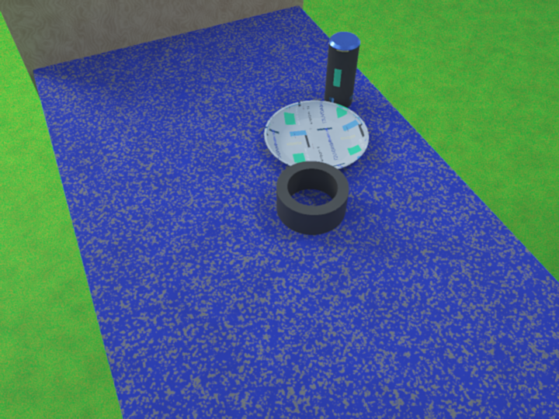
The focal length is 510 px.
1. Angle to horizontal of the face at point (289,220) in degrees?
90°
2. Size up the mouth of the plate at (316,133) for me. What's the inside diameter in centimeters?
17.3 cm
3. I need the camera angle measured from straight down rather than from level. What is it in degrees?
40°
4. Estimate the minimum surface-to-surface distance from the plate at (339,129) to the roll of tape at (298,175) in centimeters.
0.4 cm
